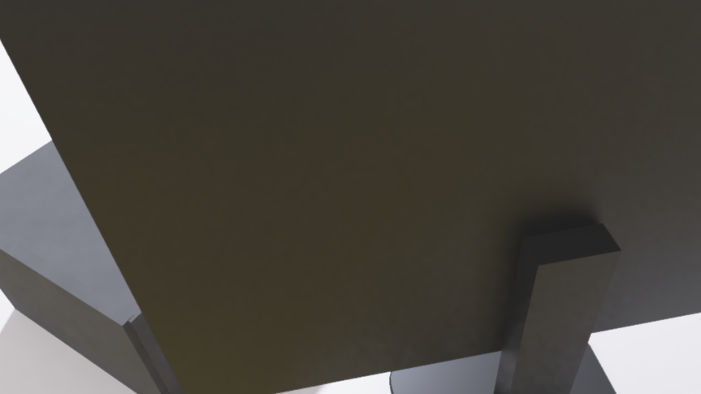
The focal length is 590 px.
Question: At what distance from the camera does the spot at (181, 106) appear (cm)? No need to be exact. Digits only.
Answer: 28

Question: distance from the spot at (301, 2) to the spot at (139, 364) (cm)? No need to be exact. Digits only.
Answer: 41

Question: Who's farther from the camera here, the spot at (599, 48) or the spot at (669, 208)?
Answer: spot at (669, 208)

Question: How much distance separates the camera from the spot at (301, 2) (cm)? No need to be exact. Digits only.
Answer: 26

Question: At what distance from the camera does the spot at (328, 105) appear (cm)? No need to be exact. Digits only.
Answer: 30

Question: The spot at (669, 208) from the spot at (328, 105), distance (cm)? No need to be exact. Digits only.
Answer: 25

